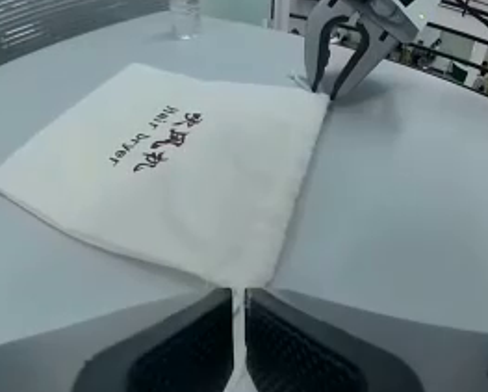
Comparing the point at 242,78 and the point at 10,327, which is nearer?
the point at 10,327

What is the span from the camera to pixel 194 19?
0.495 metres

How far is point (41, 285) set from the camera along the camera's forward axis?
17.2 centimetres

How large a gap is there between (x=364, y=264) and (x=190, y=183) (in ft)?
0.495

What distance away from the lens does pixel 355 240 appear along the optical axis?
0.203 meters

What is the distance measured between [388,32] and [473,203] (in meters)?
0.198

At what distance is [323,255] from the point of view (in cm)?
19.6

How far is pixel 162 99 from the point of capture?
33.0cm

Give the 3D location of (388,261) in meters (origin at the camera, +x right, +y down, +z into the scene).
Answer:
(0.104, 0.049, 0.190)

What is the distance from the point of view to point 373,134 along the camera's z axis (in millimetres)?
292

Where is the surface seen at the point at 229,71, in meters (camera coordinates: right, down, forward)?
(-0.023, -0.191, 0.400)

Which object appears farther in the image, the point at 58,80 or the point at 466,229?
the point at 58,80

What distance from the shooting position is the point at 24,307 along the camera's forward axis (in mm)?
160

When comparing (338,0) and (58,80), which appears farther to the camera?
(58,80)

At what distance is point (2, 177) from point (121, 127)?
0.141 metres

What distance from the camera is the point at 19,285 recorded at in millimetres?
170

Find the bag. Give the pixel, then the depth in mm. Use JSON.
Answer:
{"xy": [181, 169], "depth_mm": 246}

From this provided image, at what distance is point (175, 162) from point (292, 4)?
2319 millimetres
